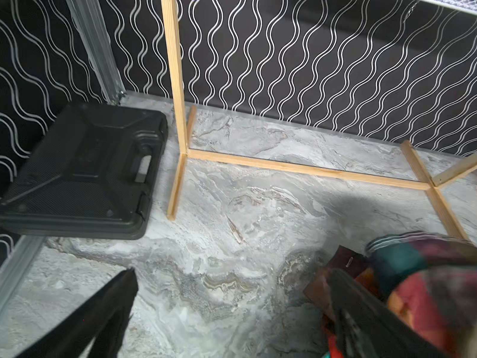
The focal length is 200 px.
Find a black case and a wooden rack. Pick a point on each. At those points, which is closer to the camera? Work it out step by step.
Black case: pixel (74, 194), depth ≈ 28.6 cm
Wooden rack: pixel (428, 184), depth ≈ 48.8 cm
Compare the depths: 28.6 < 48.8
Closer: black case
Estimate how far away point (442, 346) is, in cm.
17.9
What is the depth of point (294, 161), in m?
0.472
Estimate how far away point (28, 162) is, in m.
0.294
